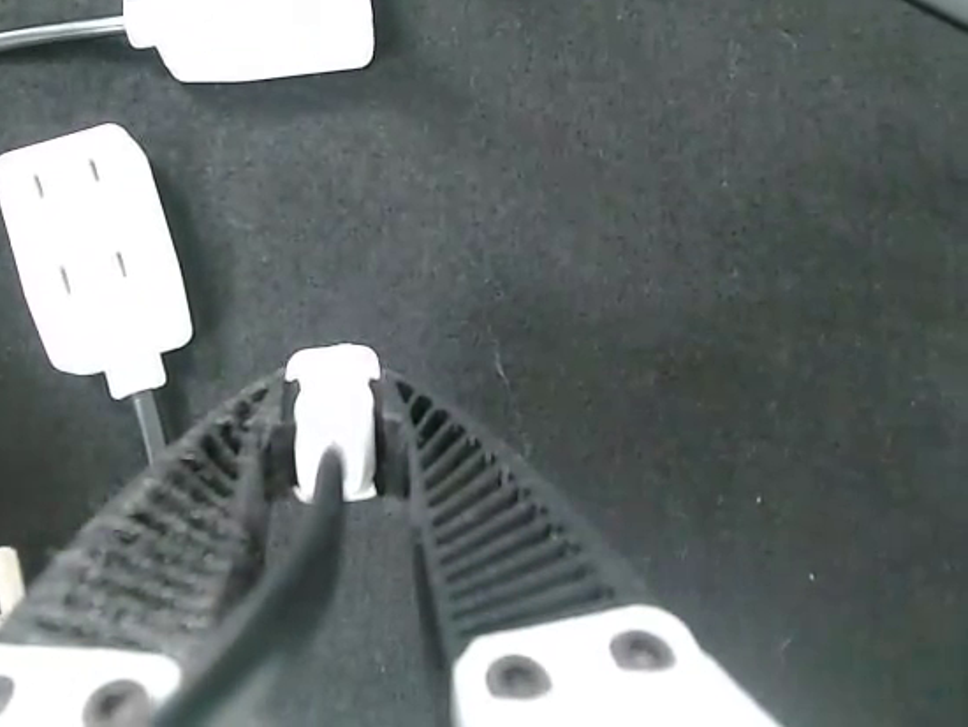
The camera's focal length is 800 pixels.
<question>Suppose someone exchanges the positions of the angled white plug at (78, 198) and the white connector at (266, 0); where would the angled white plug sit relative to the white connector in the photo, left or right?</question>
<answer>right</answer>
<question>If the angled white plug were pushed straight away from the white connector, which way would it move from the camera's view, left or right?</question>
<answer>left</answer>
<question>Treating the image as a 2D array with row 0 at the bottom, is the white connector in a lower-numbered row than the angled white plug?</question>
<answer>no</answer>
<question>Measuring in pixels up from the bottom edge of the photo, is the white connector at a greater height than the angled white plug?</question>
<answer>yes</answer>
